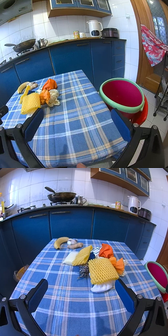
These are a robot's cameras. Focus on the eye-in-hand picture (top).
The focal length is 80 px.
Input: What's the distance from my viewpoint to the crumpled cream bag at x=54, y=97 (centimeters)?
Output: 28.7
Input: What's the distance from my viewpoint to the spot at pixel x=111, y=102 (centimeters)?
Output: 28.8
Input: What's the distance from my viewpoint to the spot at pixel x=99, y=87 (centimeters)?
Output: 120.5
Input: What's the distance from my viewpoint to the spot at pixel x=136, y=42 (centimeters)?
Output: 95.5
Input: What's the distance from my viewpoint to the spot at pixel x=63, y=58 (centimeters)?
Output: 76.4
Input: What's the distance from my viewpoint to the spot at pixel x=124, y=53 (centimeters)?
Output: 123.2
